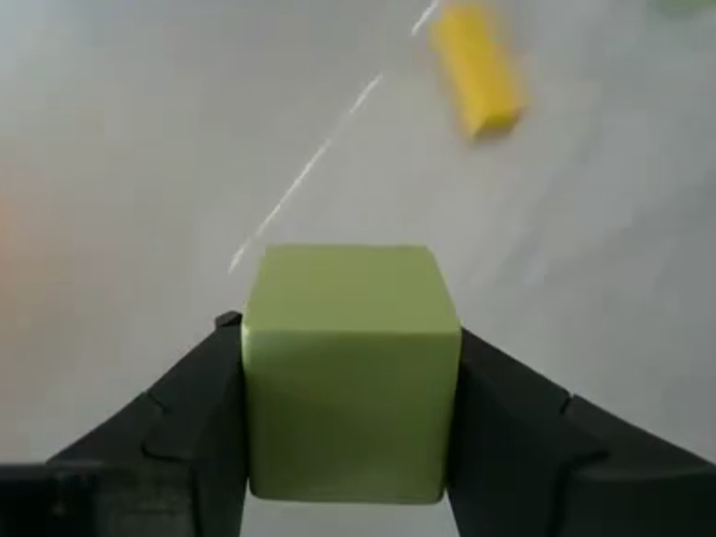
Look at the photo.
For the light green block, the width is 0.03 meters.
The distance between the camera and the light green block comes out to 0.08 meters.
